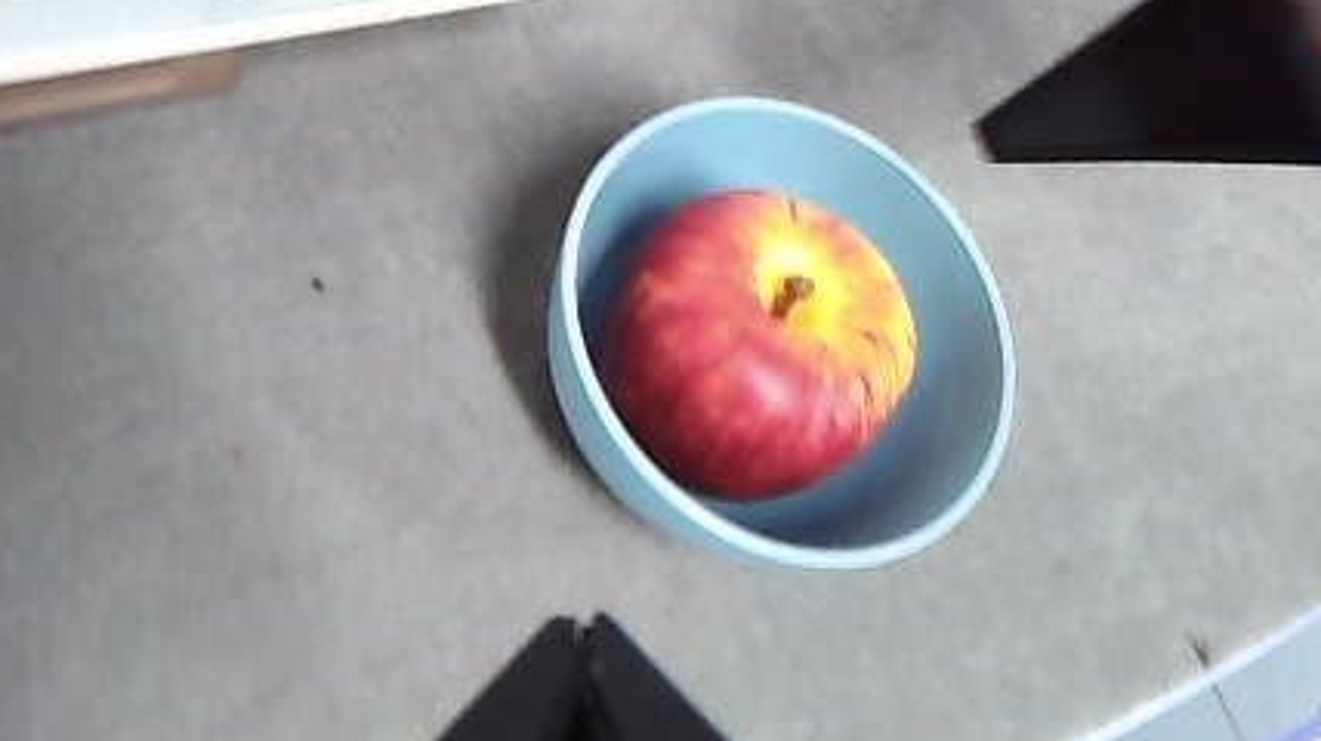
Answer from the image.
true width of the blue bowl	11.6 centimetres.
